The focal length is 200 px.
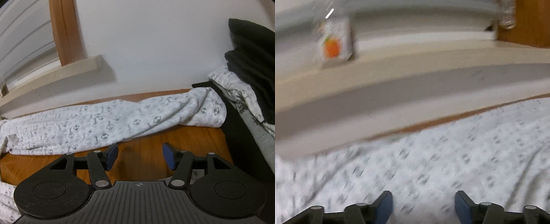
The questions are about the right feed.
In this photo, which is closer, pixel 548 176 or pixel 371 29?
pixel 548 176

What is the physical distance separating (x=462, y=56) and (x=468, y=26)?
182 mm

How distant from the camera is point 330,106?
253 mm

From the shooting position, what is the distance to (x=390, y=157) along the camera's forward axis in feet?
0.722

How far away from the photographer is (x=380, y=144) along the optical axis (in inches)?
9.25

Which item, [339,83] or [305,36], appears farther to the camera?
[305,36]

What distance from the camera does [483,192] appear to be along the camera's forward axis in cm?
17.0

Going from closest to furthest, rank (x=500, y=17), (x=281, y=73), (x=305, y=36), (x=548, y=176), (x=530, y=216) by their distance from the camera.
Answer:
(x=530, y=216), (x=548, y=176), (x=281, y=73), (x=305, y=36), (x=500, y=17)

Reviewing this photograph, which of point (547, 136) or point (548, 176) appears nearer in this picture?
point (548, 176)

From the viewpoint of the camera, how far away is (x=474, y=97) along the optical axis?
1.116ft

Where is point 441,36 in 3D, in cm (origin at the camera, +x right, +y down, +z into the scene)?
(5.5, -14.9, 37.9)

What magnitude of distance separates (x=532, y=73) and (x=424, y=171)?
1.125ft

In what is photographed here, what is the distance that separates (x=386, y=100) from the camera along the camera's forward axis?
28.3cm

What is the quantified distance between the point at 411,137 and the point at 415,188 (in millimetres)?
80

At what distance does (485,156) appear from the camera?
213 millimetres

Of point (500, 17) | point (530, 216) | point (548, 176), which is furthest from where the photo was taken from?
point (500, 17)

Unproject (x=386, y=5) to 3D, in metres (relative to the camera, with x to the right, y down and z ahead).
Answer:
(-0.044, -0.175, 0.298)

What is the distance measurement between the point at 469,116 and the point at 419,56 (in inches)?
4.92

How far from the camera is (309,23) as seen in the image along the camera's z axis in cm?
26.1

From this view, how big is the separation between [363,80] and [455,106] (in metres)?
0.172

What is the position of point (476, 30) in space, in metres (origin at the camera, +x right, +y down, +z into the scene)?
(0.135, -0.183, 0.407)

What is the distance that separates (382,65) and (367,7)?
14.0cm

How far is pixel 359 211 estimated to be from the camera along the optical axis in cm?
8.7
